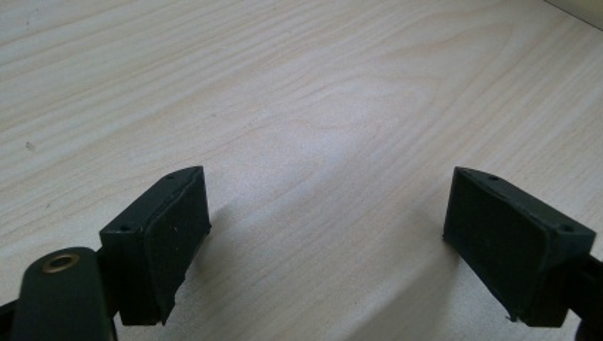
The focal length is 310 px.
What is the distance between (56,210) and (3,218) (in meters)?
0.017

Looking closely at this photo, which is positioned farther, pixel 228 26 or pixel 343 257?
pixel 228 26

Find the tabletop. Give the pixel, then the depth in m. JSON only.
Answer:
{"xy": [299, 107], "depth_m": 0.151}

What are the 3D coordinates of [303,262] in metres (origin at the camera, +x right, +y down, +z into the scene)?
(0.001, 0.035, 0.117)

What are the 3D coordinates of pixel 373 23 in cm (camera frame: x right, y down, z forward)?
(4.2, -8.7, 18.2)

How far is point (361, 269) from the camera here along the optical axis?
0.379ft

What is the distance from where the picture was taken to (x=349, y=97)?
0.507 ft

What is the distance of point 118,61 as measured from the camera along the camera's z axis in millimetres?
163

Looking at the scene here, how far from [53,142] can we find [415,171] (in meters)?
0.161

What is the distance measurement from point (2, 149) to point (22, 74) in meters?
0.047

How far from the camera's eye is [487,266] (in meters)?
0.080

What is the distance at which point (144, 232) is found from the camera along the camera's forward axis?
0.060m

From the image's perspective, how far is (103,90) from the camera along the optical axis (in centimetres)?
15.3

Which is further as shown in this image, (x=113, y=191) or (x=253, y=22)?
(x=253, y=22)

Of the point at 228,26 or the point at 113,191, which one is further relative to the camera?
the point at 228,26

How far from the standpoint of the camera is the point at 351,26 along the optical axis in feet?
0.593

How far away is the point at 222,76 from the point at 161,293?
0.121 m

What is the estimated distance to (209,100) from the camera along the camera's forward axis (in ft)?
0.499
